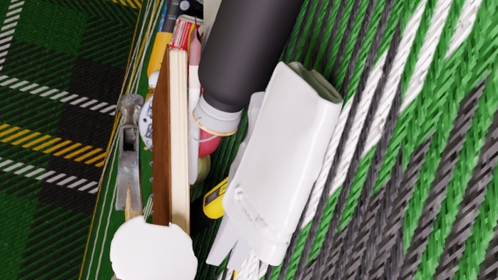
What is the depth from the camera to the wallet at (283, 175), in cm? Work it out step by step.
Edge pixels: (316, 71), (249, 249)
Real span parallel to the image plane: about 12.2 cm
Span in the image = sqrt((316 - 249)^2 + (249 - 71)^2) = 190 px
Focal length: about 800 px
Depth = focal length * real span / span in the image = 800 * 12.2 / 190 = 51.4 cm
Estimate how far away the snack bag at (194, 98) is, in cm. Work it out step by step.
Edge pixels: (195, 32), (194, 184)
Real span parallel to the image plane: about 14.3 cm
Span in the image = sqrt((195 - 194)^2 + (184 - 32)^2) = 152 px
Depth = focal length * real span / span in the image = 800 * 14.3 / 152 = 75.3 cm
